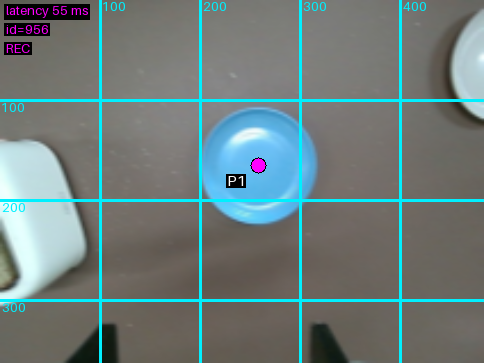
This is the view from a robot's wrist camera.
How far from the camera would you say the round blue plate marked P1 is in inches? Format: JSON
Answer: {"result_in": 22.6}
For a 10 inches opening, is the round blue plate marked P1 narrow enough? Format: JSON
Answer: {"result": true}
